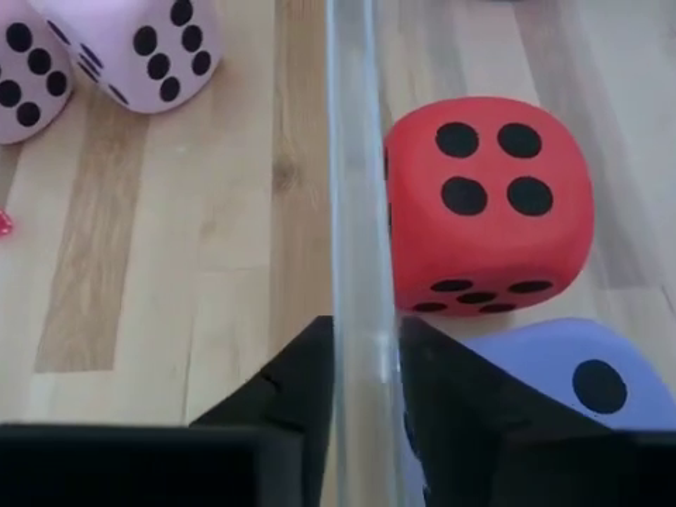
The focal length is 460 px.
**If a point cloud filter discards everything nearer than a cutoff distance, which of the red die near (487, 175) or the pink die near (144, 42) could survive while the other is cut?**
the pink die

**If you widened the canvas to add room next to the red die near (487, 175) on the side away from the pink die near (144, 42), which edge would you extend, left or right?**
right

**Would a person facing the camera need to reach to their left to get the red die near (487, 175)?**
yes

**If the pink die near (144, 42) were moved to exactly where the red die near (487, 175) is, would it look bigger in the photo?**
yes

